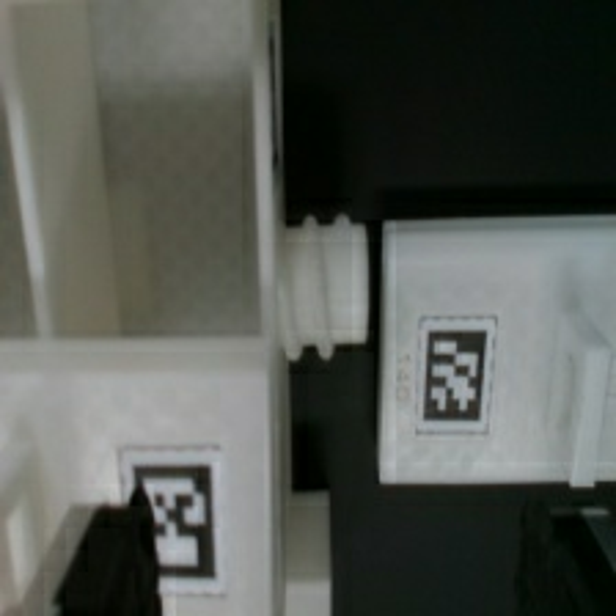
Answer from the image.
camera distance: the round knob at x=328, y=287 less than the spot at pixel x=449, y=259? (yes/no) -> yes
In this picture, how far from the camera is the spot at pixel x=224, y=314? Give it in meters. No need to be exact. Reply in plain English. -> Roughly 0.16 m.
Work out how far the spot at pixel x=199, y=534 is from the camera's viewpoint. Give it in meters. No need to be exact. Reply in plain English. -> Maybe 0.11 m.
The spot at pixel x=279, y=587 and the round knob at x=328, y=287: distance? Give it in meters. No need to be exact. Reply in plain English. -> It's about 0.05 m.
What's the depth to the spot at pixel x=523, y=251? Give it in meters. No need to be exact. Reply in plain English. -> 0.15 m, roughly.
How far would I have to move to get from the spot at pixel x=114, y=463 to the spot at pixel x=199, y=534 in a straight line? Give it in meters. No need to be exact. Reply in plain English. -> It's about 0.02 m.
Distance of the spot at pixel x=199, y=463 from the lens? Give it in meters. No need to be exact. Reply in plain English. -> Roughly 0.11 m.
What depth does the camera see the spot at pixel x=114, y=463 at? Give it in meters. No need to be exact. Reply in plain English. -> The depth is 0.11 m.
